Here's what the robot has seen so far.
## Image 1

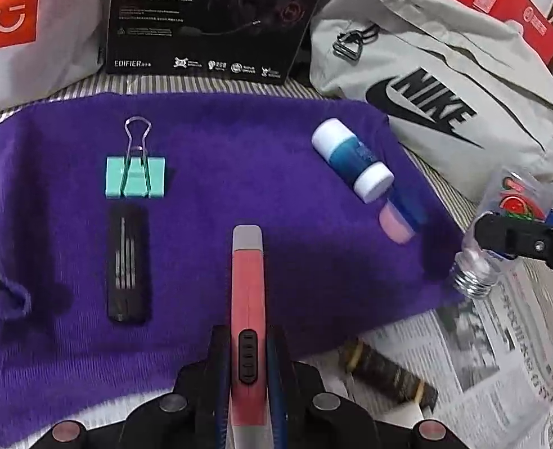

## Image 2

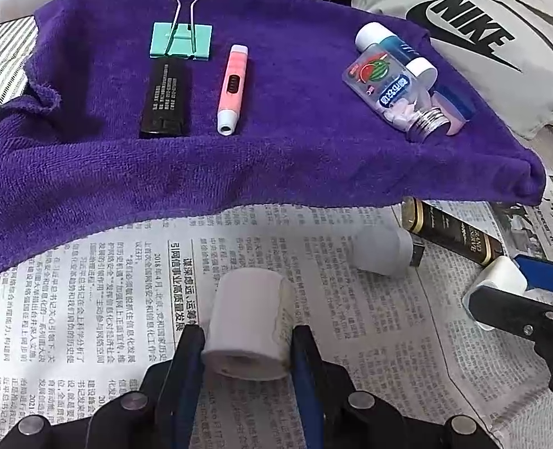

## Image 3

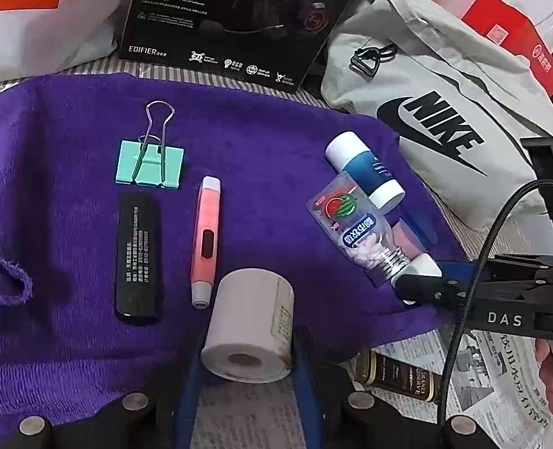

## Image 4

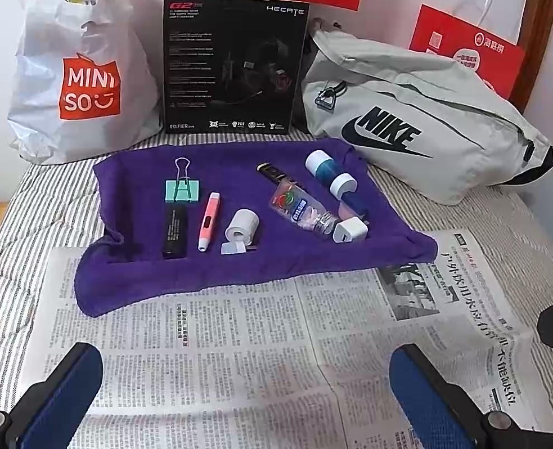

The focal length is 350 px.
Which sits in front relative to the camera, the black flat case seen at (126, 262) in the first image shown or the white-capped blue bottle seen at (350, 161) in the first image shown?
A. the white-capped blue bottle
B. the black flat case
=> B.
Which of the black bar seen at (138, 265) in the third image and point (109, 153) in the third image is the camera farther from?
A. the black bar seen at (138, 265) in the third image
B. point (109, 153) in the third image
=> B.
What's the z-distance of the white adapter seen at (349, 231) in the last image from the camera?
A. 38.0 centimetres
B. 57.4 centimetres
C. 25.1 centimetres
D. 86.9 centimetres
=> A.
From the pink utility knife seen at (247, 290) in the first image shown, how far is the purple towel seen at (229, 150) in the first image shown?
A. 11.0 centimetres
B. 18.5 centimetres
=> B.
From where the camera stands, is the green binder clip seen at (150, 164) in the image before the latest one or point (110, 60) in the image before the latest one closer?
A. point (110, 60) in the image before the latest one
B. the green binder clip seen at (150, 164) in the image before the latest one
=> B.
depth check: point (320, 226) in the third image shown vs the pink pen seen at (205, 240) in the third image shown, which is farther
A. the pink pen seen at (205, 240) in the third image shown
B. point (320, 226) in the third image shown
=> B.
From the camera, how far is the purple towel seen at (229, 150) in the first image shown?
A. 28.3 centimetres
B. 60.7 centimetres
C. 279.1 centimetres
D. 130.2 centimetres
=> A.
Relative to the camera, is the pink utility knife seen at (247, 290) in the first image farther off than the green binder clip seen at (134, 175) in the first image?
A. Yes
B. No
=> B.
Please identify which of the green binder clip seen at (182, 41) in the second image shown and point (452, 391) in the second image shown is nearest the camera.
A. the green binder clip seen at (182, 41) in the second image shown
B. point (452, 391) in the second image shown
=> B.
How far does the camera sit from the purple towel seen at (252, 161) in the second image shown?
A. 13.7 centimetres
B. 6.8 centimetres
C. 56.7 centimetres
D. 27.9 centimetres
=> A.
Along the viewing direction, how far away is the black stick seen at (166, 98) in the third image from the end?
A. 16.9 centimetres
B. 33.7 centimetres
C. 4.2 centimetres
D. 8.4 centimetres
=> A.
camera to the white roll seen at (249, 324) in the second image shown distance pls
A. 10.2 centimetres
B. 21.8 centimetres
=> A.
